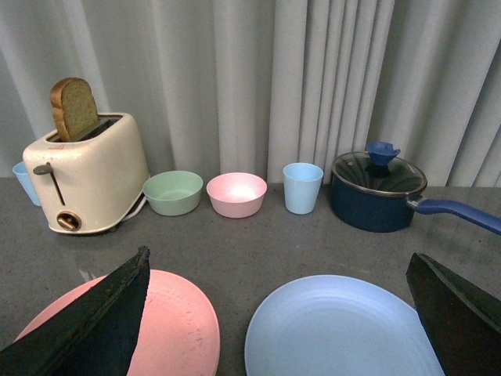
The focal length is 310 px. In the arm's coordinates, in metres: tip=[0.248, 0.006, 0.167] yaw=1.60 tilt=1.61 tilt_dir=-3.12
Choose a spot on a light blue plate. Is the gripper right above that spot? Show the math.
Light blue plate: pixel (331, 325)
Spot straight below the gripper: below the image
Gap right in the image: about 0.086 m
Gap up in the image: about 0.189 m
Image right, in the arm's axes = (cos(yaw), sin(yaw)) = (cos(1.60), sin(1.60)) = (-0.029, 1.000)
Image up, in the arm's axes = (-sin(yaw), cos(yaw)) = (-1.000, -0.029)
Move = gap right * image right + gap up * image up = 0.086 * (-0.029, 1.000) + 0.189 * (-1.000, -0.029) = (-0.191, 0.081) m
Target = tip + move = (0.248, 0.006) + (-0.191, 0.081) = (0.057, 0.087) m
Length of the move = sqrt((-0.191)^2 + 0.081^2) = 0.207 m
Lined up (within 0.02 m)? 0.207 >= 0.02, so no
